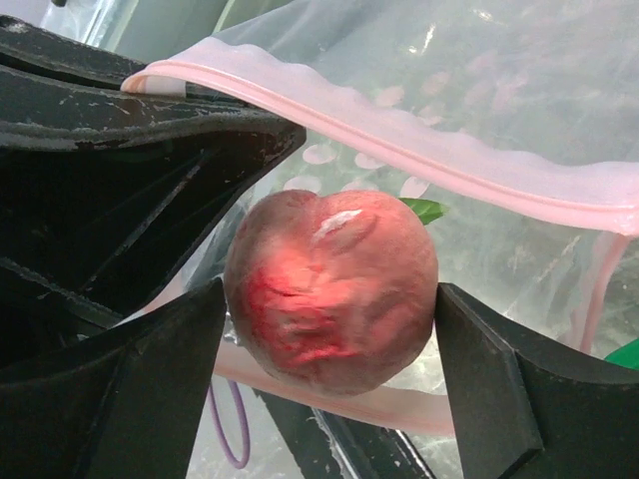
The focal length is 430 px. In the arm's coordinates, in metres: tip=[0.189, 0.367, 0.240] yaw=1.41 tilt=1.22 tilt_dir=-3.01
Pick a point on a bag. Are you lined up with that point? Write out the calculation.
Bag: at (523, 132)
Where the gripper would land if lowered vertically: (330, 291)
Error right in the picture ≈ 0.013 m
Error up in the picture ≈ 0.142 m
Picture right, in the arm's axes = (cos(yaw), sin(yaw)) = (cos(1.41), sin(1.41)) = (0.160, 0.987)
Picture up, in the arm's axes = (-sin(yaw), cos(yaw)) = (-0.987, 0.160)
Move = error right × picture right + error up × picture up = 0.013 × (0.160, 0.987) + 0.142 × (-0.987, 0.160) = (-0.138, 0.036) m
New position = tip + move = (0.189, 0.367) + (-0.138, 0.036) = (0.051, 0.403) m
Length of the move = √((-0.138)² + 0.036²) = 0.143 m
Lined up (within 0.02 m)? 0.143 ≥ 0.02, so no
